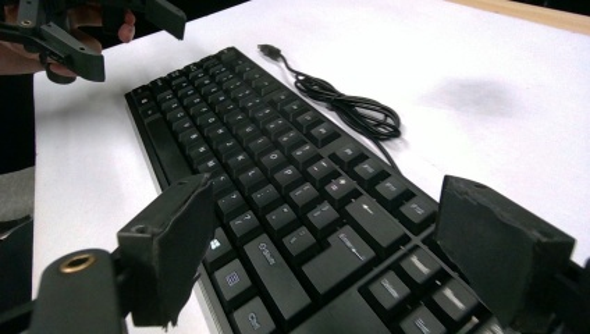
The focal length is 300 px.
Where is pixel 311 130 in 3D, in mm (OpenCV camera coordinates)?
(11, -26, 216)

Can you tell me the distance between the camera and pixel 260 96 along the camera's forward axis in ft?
0.869

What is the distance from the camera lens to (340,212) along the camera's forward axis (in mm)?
170

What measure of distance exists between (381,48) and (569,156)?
199 mm

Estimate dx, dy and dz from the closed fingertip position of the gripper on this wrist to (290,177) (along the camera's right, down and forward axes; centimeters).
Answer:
(-1.2, 0.0, 7.7)

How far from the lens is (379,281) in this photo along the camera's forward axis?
13.8 cm

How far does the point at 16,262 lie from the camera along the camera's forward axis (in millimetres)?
237

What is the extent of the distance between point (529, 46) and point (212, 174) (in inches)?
12.46

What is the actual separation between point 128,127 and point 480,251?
0.307 metres

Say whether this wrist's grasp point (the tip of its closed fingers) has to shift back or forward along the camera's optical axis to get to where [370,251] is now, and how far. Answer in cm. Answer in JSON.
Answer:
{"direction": "forward", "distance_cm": 3.6}

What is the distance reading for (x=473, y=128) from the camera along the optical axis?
0.224 m

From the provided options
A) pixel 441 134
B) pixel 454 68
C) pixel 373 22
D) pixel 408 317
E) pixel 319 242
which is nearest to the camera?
pixel 408 317

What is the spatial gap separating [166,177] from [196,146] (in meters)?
0.031

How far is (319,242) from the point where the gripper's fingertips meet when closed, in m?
0.060

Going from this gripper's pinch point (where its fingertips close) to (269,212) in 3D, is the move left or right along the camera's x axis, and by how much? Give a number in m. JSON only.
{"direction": "left", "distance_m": 0.024}

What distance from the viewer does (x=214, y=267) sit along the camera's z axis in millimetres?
161

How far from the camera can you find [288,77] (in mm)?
315

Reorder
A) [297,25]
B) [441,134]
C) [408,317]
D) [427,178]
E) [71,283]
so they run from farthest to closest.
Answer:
[297,25]
[441,134]
[427,178]
[408,317]
[71,283]

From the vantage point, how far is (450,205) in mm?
87

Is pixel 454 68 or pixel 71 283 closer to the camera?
pixel 71 283

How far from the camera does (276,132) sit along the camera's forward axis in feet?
0.727

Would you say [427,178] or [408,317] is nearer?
[408,317]

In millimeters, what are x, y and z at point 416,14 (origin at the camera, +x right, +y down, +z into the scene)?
(150, -188, 371)

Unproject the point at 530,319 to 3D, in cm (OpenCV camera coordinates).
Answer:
(5.1, 3.3, 6.5)

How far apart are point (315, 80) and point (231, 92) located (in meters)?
0.079

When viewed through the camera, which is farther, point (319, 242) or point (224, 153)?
point (224, 153)

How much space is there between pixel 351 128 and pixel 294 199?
95 mm
